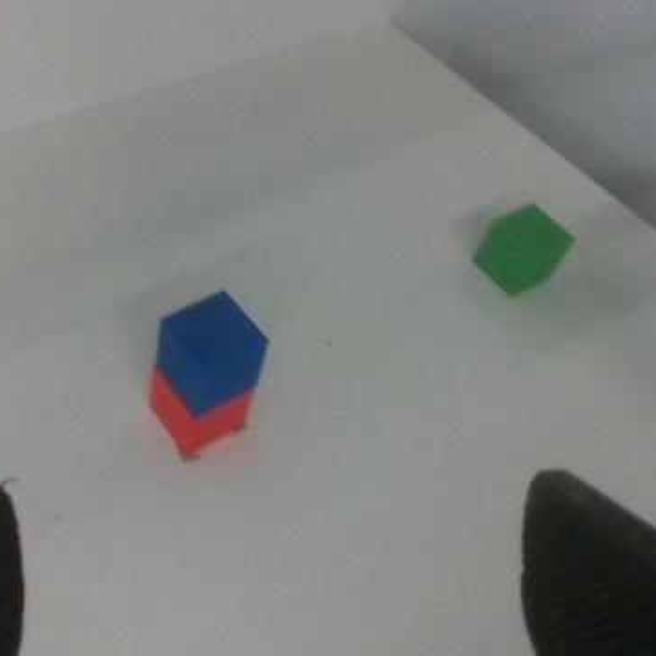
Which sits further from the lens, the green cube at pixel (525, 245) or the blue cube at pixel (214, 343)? The green cube
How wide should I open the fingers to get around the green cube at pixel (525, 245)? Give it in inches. 2.6 in
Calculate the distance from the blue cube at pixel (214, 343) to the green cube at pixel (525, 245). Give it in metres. 0.309 m
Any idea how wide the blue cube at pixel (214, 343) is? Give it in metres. 0.069 m
